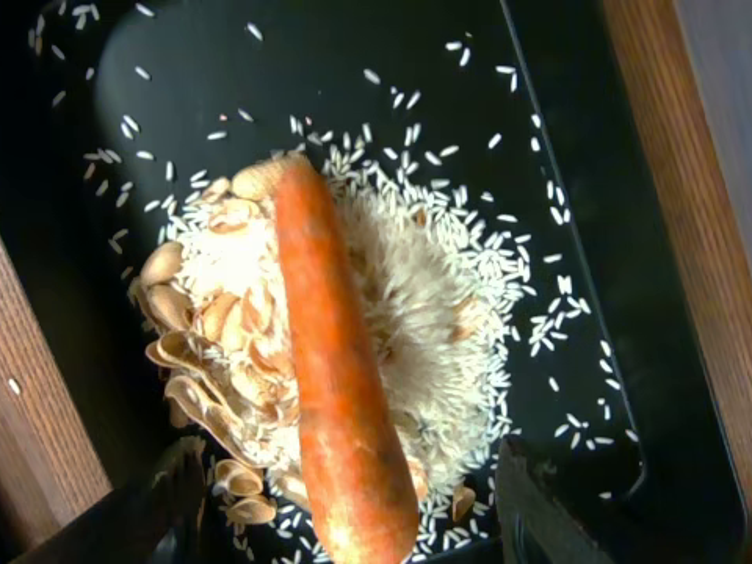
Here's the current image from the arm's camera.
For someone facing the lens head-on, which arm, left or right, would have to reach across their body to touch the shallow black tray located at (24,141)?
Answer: left
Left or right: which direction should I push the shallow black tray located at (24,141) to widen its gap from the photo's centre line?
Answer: left
